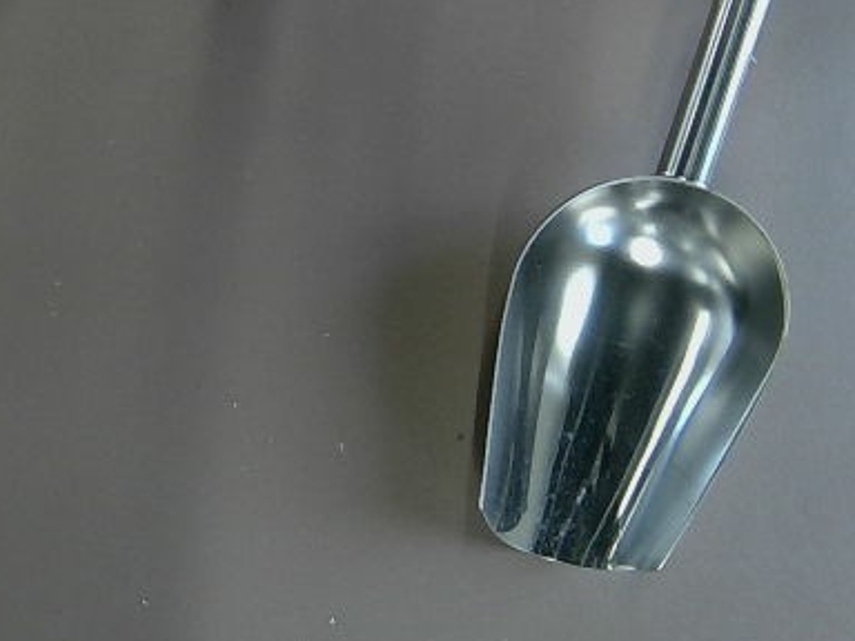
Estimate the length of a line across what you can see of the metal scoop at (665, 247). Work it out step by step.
Real size ≈ 8.3 cm
Endpoints: (565, 206), (787, 298)
Size in the image = √((787 - 565)² + (298 - 206)²) = 240 px
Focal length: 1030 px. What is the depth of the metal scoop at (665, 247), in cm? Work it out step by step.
Distance = focal length · real size / size in the image = 1030 · 8.3 / 240 = 35.6 cm
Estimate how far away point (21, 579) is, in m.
0.384
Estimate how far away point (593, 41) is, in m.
0.413
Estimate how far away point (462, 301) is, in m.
0.399
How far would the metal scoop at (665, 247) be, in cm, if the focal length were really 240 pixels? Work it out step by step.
Distance = focal length · real size / size in the image = 240 · 8.3 / 240 = 8.3 cm
